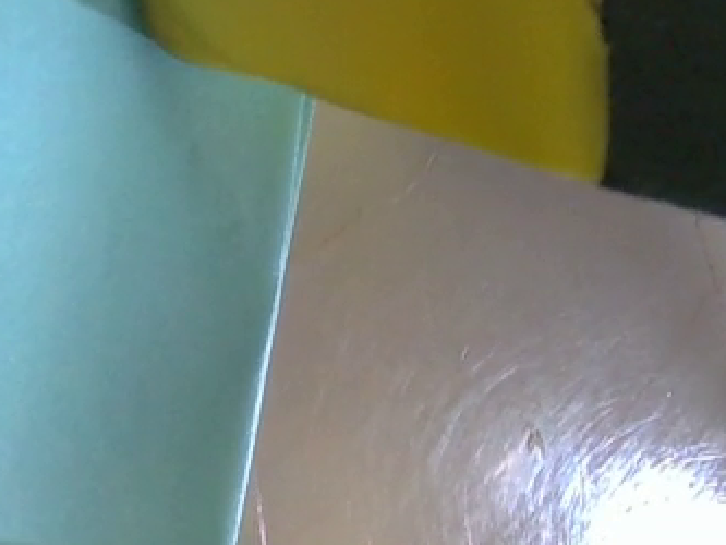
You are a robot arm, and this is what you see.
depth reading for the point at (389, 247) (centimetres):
10.0
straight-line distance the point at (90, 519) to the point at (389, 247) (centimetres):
4.5
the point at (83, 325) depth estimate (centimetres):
7.1
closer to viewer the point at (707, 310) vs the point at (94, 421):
point at (94, 421)
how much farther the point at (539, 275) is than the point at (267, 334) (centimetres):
3.8
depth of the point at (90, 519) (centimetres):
7.4
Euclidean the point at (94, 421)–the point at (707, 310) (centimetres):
13.4
